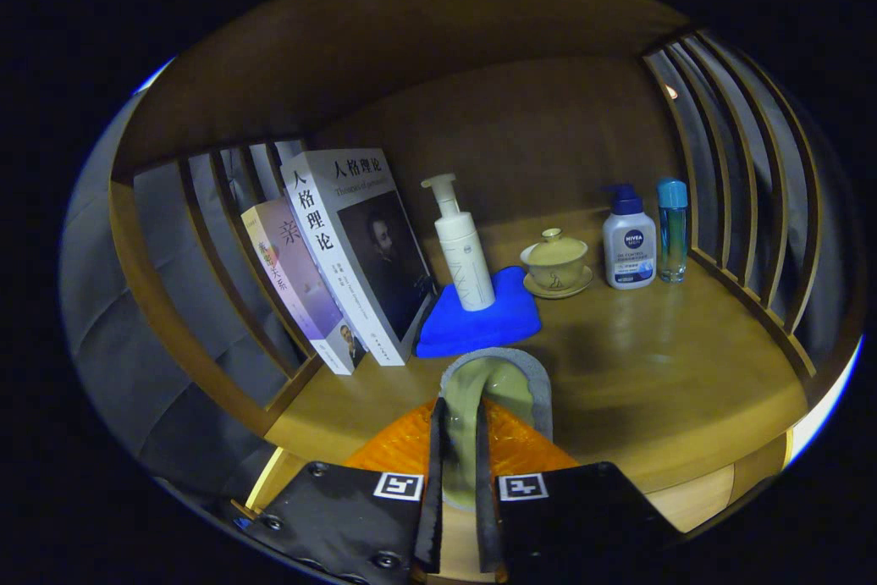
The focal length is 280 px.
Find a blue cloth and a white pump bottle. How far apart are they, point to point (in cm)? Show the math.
Blue cloth: at (461, 332), depth ≈ 28.6 cm
White pump bottle: at (457, 234), depth ≈ 29.0 cm
Difference in the image plane ≈ 11.8 cm
Depth difference = 29.0 − 28.6 = 0.4 cm
Total distance = √(difference in the image plane² + depth difference²) = √(11.8² + 0.4²) = 11.8 cm
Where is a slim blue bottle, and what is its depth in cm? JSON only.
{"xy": [672, 188], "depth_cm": 21.5}
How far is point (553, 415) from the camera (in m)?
0.184
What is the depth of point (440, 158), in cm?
34.0
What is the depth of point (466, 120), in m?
0.304
